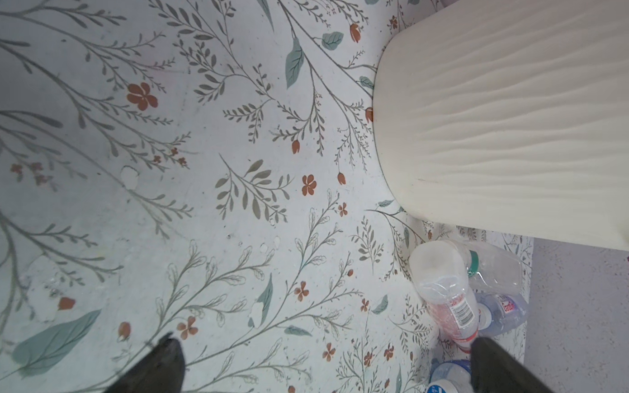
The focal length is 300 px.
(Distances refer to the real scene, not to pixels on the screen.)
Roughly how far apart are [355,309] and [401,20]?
30.2 cm

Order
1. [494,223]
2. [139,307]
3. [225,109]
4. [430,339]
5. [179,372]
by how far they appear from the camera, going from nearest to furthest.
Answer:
1. [179,372]
2. [139,307]
3. [225,109]
4. [494,223]
5. [430,339]

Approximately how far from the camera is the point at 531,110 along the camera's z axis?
0.194 meters

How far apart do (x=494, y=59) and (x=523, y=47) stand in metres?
0.018

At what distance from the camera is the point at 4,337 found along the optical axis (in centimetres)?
14.0

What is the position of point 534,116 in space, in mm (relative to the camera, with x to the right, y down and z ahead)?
(148, -50, 193)

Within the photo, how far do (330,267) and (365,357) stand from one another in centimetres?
10.1

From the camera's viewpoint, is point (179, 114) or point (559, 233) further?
point (559, 233)

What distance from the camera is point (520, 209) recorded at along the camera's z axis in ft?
0.763

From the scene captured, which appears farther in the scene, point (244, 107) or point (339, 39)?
point (339, 39)

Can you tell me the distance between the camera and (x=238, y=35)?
20.8cm

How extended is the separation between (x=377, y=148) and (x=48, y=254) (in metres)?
0.255

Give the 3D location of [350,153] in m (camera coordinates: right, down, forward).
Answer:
(0.033, -0.038, 0.282)

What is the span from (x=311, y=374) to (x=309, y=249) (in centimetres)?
9.5

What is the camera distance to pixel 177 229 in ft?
0.606

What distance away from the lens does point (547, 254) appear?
0.744 meters

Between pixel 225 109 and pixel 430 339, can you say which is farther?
pixel 430 339

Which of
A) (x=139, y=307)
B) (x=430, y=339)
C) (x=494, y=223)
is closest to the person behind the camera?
(x=139, y=307)

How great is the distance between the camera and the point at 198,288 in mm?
193

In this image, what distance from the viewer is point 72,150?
153 mm

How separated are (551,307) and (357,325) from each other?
680mm

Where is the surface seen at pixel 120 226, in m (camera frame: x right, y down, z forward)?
(-0.101, 0.014, 0.167)

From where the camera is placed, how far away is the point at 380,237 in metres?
0.315
